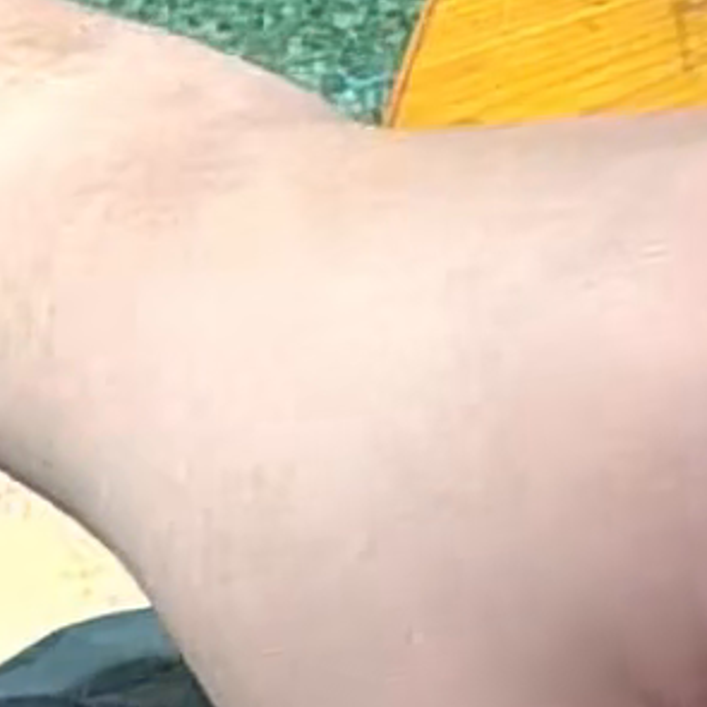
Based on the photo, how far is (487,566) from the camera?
0.381 feet

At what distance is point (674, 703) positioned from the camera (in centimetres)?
11.2

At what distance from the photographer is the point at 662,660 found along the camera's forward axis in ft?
0.363

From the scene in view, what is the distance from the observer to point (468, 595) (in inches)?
4.65

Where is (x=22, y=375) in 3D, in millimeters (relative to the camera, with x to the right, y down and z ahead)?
(-36, 2, 167)

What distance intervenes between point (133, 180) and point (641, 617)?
7.9 cm

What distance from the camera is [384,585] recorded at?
123 mm

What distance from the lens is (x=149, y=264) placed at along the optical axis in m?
0.156

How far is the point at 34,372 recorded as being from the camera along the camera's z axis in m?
0.166

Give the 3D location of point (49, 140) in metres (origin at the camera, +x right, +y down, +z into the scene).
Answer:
(-0.035, -0.025, 0.173)

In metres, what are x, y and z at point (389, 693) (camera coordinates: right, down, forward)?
(0.003, 0.028, 0.126)

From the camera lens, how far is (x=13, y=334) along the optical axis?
0.549ft

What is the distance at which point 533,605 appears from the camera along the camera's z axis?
11.4 cm
